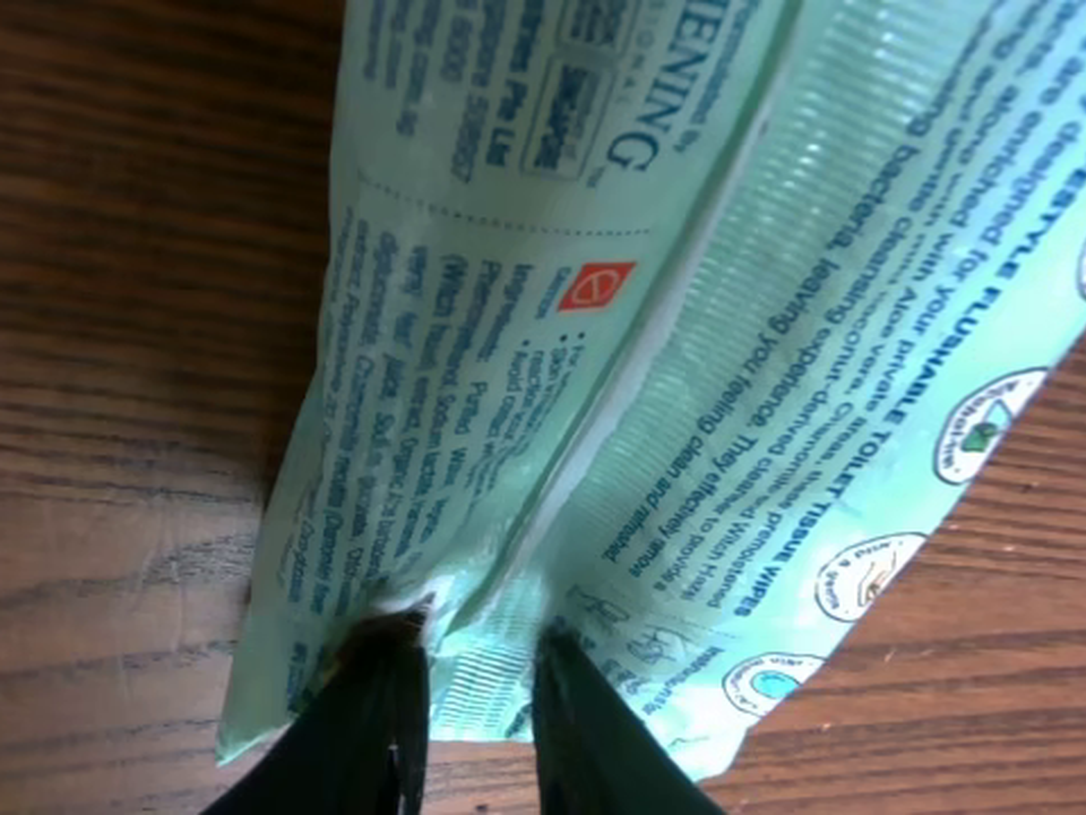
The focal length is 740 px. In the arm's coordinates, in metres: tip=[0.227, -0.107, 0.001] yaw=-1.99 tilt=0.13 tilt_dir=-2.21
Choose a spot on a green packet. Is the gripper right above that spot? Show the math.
Green packet: at (743, 229)
Going straight down, the gripper lands at: (461, 656)
Error right in the picture: about 0.026 m
Error up in the picture: about 0.057 m
Picture right, in the arm's axes = (cos(yaw), sin(yaw)) = (cos(-1.99), sin(-1.99)) = (-0.407, -0.913)
Picture up, in the arm's axes = (-sin(yaw), cos(yaw)) = (0.913, -0.407)
Move = error right * picture right + error up * picture up = 0.026 * (-0.407, -0.913) + 0.057 * (0.913, -0.407) = (0.041, -0.047) m
Goal = tip + move = (0.227, -0.107) + (0.041, -0.047) = (0.268, -0.154) m
Length of the move = sqrt(0.041^2 + (-0.047)^2) = 0.062 m
Lined up (within 0.02 m)? 0.062 >= 0.02, so no
